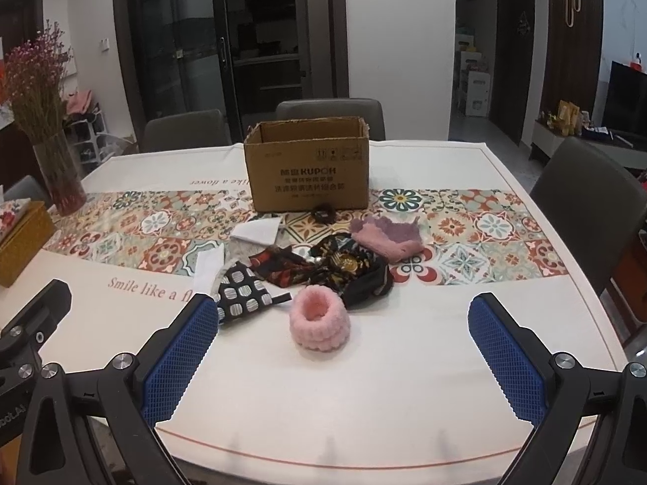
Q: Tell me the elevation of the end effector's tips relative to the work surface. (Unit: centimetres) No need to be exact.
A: 25 cm
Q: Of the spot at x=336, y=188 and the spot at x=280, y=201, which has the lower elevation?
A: the spot at x=280, y=201
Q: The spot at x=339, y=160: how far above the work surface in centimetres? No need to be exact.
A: 11 cm
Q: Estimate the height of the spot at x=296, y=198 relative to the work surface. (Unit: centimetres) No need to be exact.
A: 4 cm
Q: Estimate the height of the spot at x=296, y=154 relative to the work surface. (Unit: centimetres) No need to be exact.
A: 13 cm
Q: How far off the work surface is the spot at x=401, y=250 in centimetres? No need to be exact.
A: 2 cm
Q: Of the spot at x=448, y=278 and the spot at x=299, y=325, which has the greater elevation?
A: the spot at x=299, y=325
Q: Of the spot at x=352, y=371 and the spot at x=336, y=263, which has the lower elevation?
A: the spot at x=352, y=371
